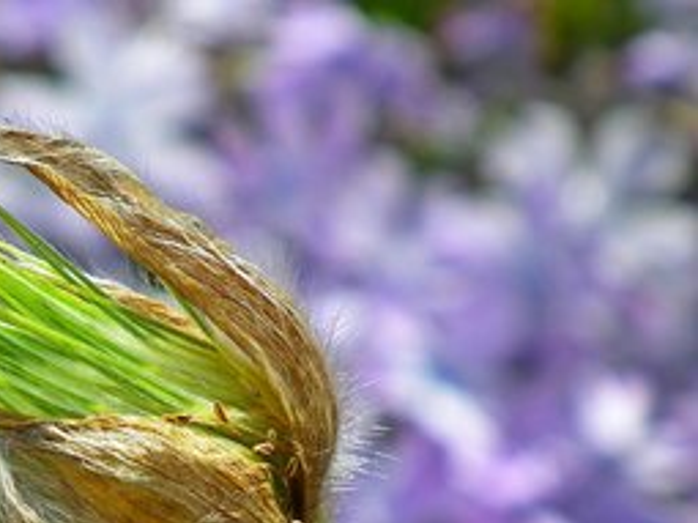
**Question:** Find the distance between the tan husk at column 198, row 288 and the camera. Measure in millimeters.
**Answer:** Approximately 183 millimeters.

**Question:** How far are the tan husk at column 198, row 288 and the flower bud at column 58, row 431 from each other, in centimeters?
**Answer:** Approximately 1.1 centimeters.

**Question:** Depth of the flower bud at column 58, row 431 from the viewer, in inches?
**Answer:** Approximately 6.9 inches.

